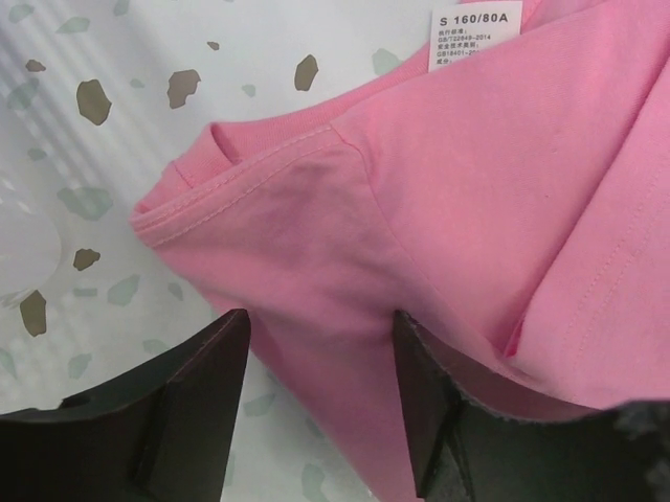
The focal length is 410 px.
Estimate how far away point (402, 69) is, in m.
0.145
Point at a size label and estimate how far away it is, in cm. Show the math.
Position in the image: (468, 28)
Edges: (431, 39), (519, 28)
Size in pixels = sqrt((519 - 431)^2 + (39 - 28)^2) = 89 px
Physical size: about 3.0 cm
Depth = focal length * physical size / size in pixels = 410 * 3.0 / 89 = 13.8 cm
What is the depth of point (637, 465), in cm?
3.5
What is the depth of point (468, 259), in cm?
13.3
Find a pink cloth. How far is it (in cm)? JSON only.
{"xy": [485, 194], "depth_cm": 13.4}
